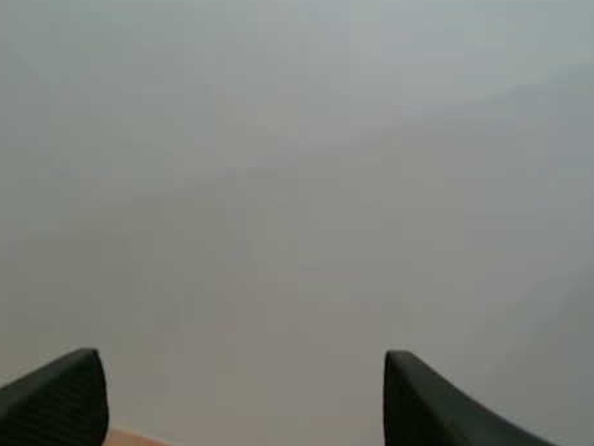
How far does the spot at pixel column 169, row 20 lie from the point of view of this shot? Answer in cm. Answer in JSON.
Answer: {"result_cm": 42.7}
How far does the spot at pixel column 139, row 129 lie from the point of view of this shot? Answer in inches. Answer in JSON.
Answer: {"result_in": 17.7}
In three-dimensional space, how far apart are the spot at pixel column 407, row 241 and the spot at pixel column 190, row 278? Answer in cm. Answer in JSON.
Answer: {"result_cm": 20.9}
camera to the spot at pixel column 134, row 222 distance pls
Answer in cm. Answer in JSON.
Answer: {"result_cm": 46.9}
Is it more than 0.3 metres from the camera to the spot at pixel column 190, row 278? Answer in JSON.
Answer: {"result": true}
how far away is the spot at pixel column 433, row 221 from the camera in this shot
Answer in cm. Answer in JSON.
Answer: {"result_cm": 47.0}
